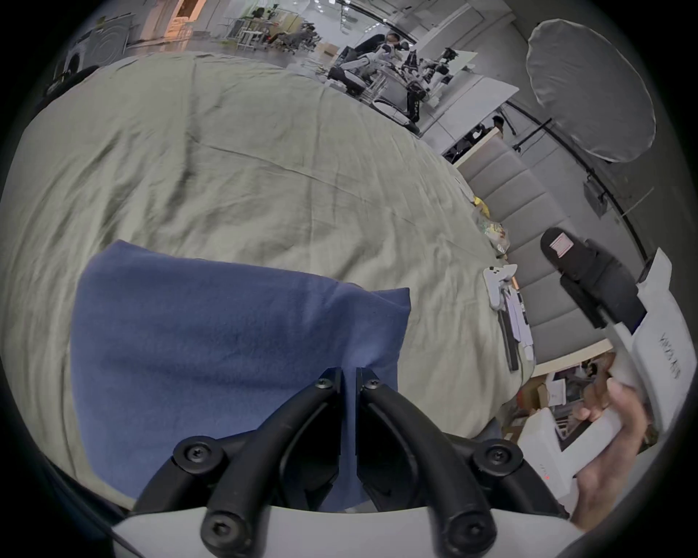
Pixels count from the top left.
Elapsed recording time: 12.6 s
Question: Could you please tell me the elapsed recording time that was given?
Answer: 12.6 s

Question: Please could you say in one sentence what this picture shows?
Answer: A wide-angle view shows a black gripper in front of a folded blue cloth on a pale green sheet, with a hand holding another device on the right.

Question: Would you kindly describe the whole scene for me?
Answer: A black gripper points at a folded blue cloth lying on a bed-like surface covered with a wrinkled pale green sheet. On the right, a hand holds a white and black handheld device near a padded grey headboard. Behind the bed is a bright, cluttered room with various equipment.

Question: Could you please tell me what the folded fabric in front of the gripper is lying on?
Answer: A pale green sheet

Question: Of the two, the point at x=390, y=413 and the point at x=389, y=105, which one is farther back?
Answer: The point at x=389, y=105.

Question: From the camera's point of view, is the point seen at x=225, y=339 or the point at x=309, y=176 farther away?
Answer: The point at x=309, y=176.

